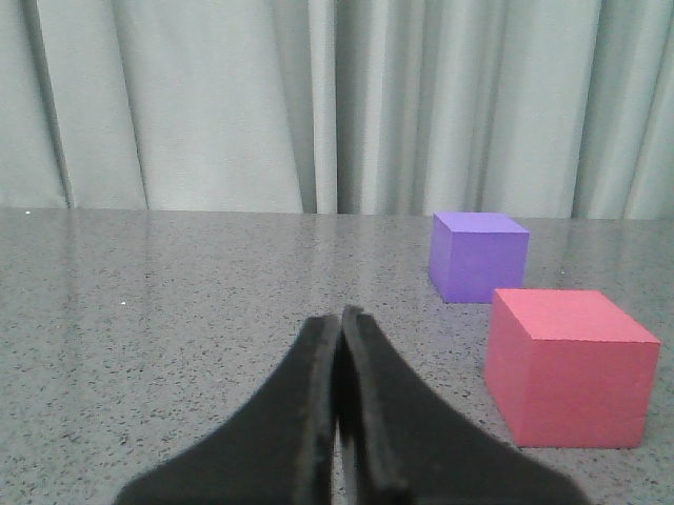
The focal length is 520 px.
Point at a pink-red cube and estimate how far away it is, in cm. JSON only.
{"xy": [570, 367], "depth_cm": 24.1}
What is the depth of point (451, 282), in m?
0.407
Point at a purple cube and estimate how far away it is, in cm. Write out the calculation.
Position in the image: (478, 255)
Edges: (430, 256), (526, 259)
Size in the image = √((526 − 430)² + (259 − 256)²) = 96 px
Physical size ≈ 8.1 cm
Depth = focal length × physical size ÷ size in the image = 520 × 8.1 ÷ 96 = 43.9 cm
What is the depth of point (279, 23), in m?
0.616
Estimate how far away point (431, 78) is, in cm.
64.5
